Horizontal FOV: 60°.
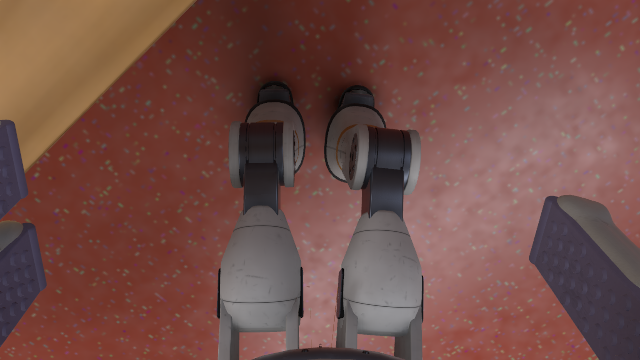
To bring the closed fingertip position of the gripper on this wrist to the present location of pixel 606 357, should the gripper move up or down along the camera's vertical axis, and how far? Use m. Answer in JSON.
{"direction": "down", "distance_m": 0.025}

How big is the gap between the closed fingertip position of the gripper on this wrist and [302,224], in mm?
1150

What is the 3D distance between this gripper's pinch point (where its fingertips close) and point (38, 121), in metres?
0.260

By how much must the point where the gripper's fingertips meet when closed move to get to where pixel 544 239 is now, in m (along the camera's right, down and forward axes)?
(0.060, 0.005, -0.003)

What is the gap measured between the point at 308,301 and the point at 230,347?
74.0cm

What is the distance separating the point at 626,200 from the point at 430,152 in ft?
1.591

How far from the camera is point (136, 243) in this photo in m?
1.288

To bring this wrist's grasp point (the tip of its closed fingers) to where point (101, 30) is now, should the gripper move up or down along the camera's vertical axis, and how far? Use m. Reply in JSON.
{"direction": "up", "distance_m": 0.093}

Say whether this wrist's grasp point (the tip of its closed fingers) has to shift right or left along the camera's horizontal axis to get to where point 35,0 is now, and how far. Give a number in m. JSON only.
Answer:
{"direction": "left", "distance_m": 0.148}

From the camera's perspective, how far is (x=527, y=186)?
4.099 ft

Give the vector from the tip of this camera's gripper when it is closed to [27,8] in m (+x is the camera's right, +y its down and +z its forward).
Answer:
(-0.153, -0.103, 0.169)

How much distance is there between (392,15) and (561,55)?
14.10 inches

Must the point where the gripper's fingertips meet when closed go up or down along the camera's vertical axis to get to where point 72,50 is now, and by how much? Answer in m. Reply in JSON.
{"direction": "up", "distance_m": 0.082}

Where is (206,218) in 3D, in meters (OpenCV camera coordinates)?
(-0.261, 0.088, 1.263)

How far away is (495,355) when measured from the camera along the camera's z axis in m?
1.479

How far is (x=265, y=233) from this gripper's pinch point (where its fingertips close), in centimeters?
56.1

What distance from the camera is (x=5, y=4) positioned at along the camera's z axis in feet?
0.984

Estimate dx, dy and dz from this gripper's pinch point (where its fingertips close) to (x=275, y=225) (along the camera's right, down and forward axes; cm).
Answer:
(-5.0, 4.9, 56.9)

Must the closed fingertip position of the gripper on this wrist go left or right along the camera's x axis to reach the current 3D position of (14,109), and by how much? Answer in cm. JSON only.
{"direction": "left", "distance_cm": 17.4}

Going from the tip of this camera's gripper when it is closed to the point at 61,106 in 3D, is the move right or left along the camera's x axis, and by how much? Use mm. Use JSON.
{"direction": "left", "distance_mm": 147}
